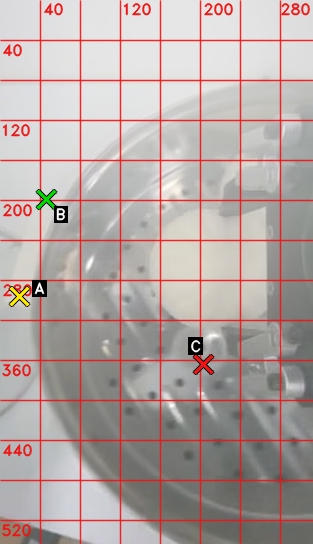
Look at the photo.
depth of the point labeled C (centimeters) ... 29
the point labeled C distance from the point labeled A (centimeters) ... 15
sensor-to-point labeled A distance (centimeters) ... 28
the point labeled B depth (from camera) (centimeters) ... 53
